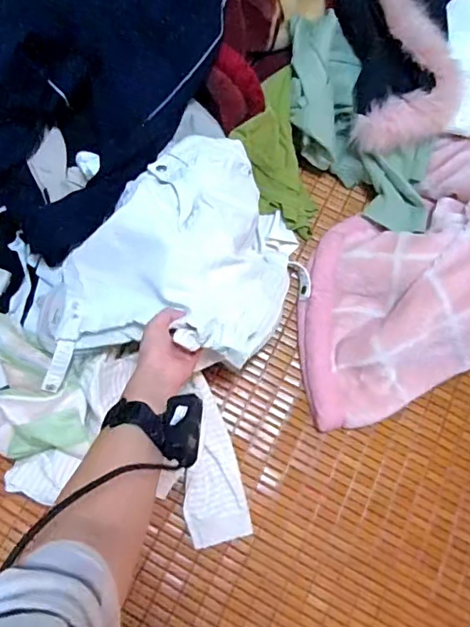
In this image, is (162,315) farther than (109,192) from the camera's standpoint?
No

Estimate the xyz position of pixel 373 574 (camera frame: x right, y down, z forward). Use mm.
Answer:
(198, 374, 767)

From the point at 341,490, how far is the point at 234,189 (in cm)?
48.5

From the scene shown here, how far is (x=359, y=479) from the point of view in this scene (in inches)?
31.49

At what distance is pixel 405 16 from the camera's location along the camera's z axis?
2.835 feet

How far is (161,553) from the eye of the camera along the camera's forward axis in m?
0.737

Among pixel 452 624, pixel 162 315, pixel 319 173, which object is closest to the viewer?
pixel 162 315

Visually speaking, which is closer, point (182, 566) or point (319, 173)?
point (182, 566)

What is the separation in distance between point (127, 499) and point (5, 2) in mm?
834

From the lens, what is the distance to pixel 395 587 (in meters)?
0.767

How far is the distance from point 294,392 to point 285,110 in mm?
472

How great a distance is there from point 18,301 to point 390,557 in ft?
2.226

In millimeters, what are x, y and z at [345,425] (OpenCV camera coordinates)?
(169, 171, 798)

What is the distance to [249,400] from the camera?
32.47 inches

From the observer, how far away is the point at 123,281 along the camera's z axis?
0.698 meters

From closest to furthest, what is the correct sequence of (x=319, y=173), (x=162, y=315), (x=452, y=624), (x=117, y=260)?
1. (x=162, y=315)
2. (x=117, y=260)
3. (x=452, y=624)
4. (x=319, y=173)

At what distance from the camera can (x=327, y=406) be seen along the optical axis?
796 mm

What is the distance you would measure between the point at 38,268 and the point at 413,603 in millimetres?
747

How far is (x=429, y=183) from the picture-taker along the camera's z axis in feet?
2.876

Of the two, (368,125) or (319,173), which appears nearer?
(368,125)

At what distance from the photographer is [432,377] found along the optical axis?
82.1 centimetres

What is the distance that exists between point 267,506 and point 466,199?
1.919 feet

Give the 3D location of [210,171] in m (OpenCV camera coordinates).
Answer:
(-0.037, -0.211, 0.727)
